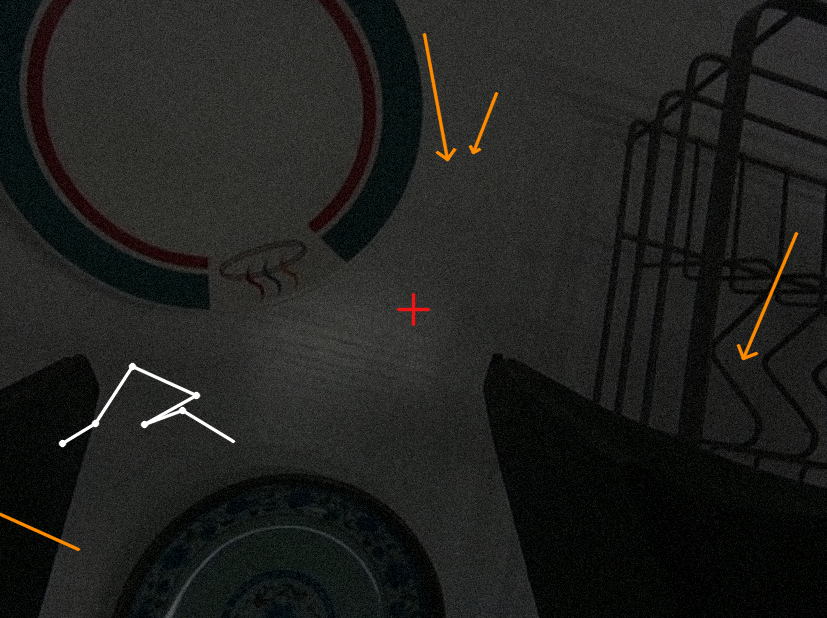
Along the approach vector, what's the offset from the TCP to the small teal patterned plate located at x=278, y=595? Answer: 6 millimetres
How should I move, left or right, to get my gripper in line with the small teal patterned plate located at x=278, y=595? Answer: left
